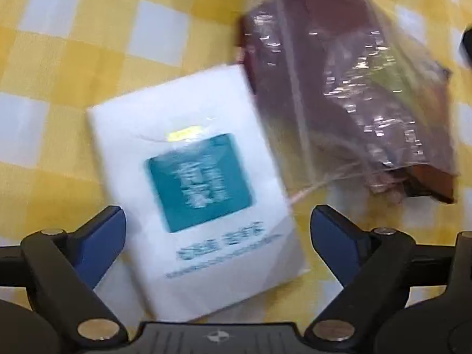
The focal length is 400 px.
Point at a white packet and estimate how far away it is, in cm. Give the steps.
Location: (194, 189)
Edges: (162, 84), (232, 304)
Span in pixels = sqrt((232 - 162)^2 + (304 - 84)^2) = 231 px
Physical span ≈ 9.7 cm
Depth = focal length * physical span / span in pixels = 400 * 9.7 / 231 = 16.8 cm
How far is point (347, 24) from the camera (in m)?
0.183
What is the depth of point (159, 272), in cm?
14.9
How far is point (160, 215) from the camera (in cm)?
15.4
